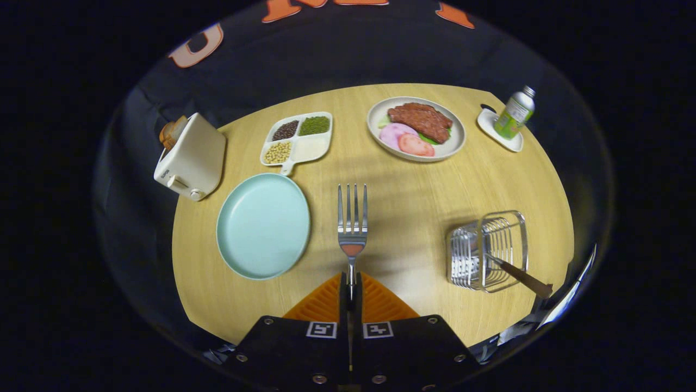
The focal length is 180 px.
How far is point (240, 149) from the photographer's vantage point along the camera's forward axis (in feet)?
1.331

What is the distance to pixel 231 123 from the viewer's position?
49.5cm

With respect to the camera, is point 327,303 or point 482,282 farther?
point 482,282

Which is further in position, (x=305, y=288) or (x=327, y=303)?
(x=305, y=288)

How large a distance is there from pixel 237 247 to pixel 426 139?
1.450 ft

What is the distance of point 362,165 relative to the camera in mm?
319

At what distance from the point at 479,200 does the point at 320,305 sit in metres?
0.307

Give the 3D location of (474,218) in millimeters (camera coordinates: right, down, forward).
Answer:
(206, 29, 249)

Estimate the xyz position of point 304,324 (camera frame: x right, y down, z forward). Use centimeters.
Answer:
(-2.3, 6.6, 6.4)

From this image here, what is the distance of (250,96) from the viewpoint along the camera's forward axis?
0.492m

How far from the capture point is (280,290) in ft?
0.823

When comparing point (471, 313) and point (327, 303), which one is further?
point (471, 313)

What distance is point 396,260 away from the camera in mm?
247

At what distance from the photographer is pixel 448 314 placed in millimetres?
194

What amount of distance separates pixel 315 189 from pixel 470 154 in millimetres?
320

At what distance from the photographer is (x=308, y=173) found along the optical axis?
0.330 meters

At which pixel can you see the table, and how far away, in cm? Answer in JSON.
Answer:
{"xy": [413, 185], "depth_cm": 28.8}

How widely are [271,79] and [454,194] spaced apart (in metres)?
0.690
